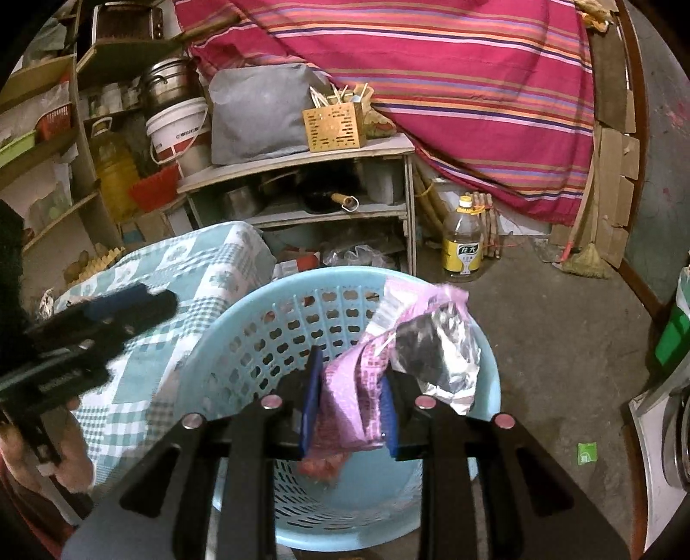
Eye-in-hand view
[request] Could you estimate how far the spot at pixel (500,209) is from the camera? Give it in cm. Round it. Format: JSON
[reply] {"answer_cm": 111}
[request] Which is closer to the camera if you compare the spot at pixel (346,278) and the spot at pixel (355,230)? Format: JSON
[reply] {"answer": "spot at pixel (346,278)"}
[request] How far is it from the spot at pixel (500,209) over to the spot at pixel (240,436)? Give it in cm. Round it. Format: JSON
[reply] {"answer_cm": 136}
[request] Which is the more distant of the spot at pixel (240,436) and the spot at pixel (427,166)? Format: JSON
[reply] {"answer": "spot at pixel (427,166)"}
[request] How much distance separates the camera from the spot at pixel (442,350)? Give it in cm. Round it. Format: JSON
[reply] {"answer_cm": 13}
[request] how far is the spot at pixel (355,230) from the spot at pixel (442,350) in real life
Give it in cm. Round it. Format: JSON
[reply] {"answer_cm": 95}
